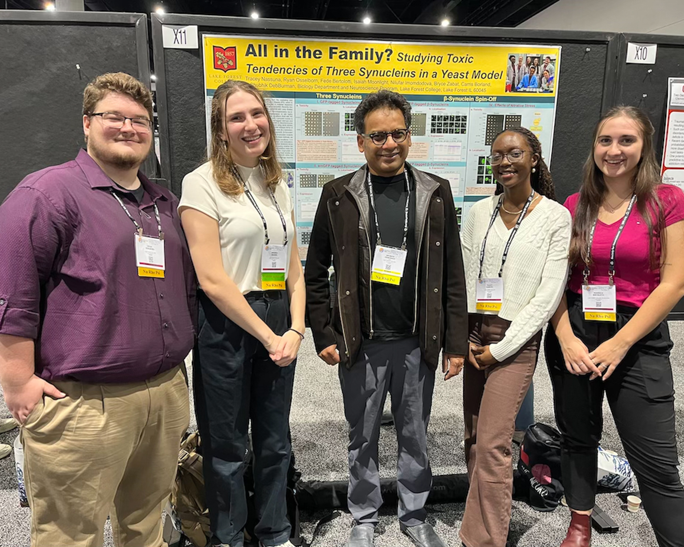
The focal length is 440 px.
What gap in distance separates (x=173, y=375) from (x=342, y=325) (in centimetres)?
61

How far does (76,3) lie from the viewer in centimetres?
267

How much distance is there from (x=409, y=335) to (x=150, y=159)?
1.44 meters

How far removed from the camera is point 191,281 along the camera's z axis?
1463 mm

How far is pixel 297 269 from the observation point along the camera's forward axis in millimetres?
1670

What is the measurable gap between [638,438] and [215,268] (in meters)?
1.60

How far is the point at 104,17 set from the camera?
6.13 feet

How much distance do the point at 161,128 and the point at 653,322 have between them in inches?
83.6

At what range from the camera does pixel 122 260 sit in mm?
1236

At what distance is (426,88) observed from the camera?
83.0 inches

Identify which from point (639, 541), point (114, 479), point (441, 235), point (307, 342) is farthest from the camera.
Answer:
point (307, 342)

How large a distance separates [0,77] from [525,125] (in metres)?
2.42

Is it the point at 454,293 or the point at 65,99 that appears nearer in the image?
the point at 454,293

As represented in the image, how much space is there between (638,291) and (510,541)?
119 cm

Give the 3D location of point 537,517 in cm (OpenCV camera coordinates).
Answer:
(91, 114, 203)

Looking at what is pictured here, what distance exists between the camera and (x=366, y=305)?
5.37 ft

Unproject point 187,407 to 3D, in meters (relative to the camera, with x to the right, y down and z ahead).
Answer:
(-0.53, 0.46, 1.50)

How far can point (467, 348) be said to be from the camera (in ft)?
5.46

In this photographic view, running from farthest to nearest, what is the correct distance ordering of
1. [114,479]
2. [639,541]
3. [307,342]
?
[307,342]
[639,541]
[114,479]

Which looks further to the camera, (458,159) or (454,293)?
(458,159)

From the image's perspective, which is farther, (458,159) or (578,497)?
(458,159)

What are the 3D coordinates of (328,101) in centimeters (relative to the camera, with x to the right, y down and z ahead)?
(-6, -82, 207)

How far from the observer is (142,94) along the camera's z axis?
1.33 metres
